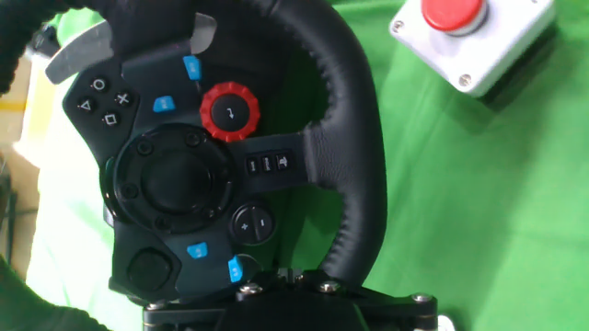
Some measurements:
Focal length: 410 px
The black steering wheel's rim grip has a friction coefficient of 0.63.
Range to pixel (247,216) in inches? Leave out the unit. 10.6
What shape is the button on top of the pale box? The button is round.
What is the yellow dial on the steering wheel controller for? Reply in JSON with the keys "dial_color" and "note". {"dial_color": "red", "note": "The dial on the wheel has a red ring, not a yellow one, and its purpose can't be told from the photo."}
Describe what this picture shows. A black gaming steering wheel with blue buttons and a red-ringed dial is seen over a green surface, with a red push button on a pale box near the top right.
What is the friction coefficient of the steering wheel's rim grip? The rim grip's friction coefficient is 0.63.
Tell me how far into the scene the spot seen at (175,179) sits, measured from the camera. (in inches) Leave out the unit. 10.0
Figure out whether pixel (101,313) or pixel (144,227) is nearer the camera. pixel (144,227)
